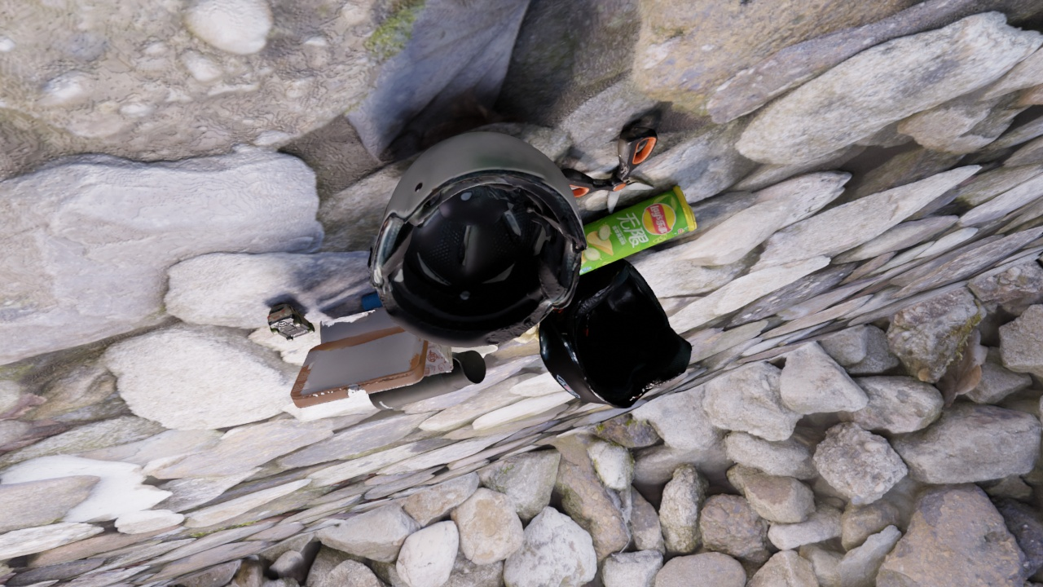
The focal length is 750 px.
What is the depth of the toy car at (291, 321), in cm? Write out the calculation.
Opposite edges: (268, 324), (312, 324)
Real size across the line of sight ≈ 6.3 cm
Size in pixels = 312 - 268 = 44 px
Depth = focal length × real size / size in pixels = 750 × 6.3 / 44 = 107.4 cm
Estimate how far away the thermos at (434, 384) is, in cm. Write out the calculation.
Opposite edges: (370, 400), (485, 362)
Real size across the line of sight ≈ 21.5 cm
Size in pixels = √((485 - 370)² + (400 - 362)²) = 121 px
Depth = focal length × real size / size in pixels = 750 × 21.5 / 121 = 133.3 cm
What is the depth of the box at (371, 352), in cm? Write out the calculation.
Opposite edges: (291, 391), (451, 354)
Real size across the line of sight ≈ 23.7 cm
Size in pixels = √((451 - 291)² + (391 - 354)²) = 164 px
Depth = focal length × real size / size in pixels = 750 × 23.7 / 164 = 108.4 cm
